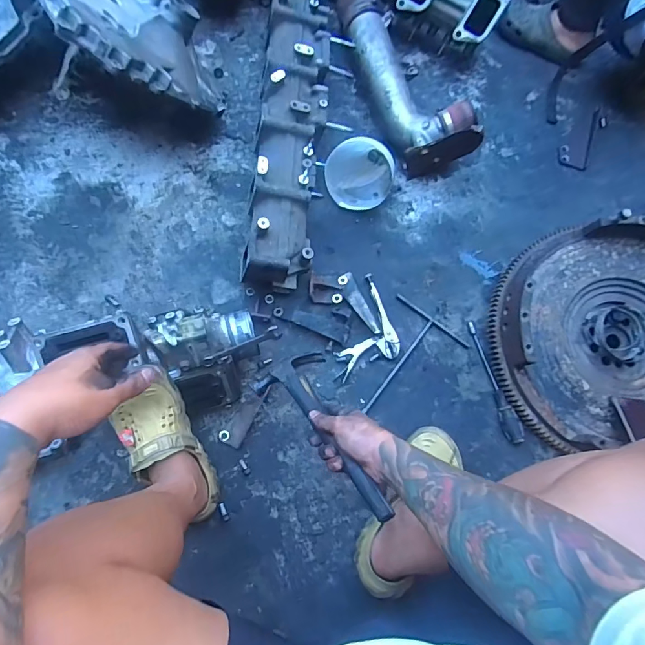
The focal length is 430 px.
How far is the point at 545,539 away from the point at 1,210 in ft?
3.624

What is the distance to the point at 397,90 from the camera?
3.152 feet

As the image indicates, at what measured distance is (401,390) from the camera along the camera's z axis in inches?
34.36

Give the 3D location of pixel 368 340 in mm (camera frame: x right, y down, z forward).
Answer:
(88, 37, 888)

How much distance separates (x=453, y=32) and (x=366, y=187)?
41.0 centimetres

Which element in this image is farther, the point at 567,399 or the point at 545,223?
the point at 545,223

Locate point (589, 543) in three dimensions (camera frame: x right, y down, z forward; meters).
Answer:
(0.206, 0.174, 0.356)

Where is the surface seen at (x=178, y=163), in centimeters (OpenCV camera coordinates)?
(-33.6, -36.5, 96.6)

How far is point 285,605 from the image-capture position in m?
0.719

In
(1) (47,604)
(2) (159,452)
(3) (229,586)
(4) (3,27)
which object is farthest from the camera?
(4) (3,27)

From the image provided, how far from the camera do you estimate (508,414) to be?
86.0 centimetres

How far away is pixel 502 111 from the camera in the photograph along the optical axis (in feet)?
3.565

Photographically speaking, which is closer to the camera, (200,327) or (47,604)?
(47,604)

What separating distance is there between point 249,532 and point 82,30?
34.57 inches

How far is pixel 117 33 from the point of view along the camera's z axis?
2.317 ft

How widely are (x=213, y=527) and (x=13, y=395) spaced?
0.551 meters

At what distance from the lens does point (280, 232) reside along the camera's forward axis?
831 mm

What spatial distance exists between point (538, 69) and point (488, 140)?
223 mm

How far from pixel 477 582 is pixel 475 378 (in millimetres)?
542

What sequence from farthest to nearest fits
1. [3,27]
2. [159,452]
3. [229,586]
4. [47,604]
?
[3,27], [229,586], [159,452], [47,604]

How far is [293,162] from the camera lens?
0.877 m

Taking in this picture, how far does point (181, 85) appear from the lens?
80.9cm

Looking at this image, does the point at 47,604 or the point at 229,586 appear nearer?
the point at 47,604
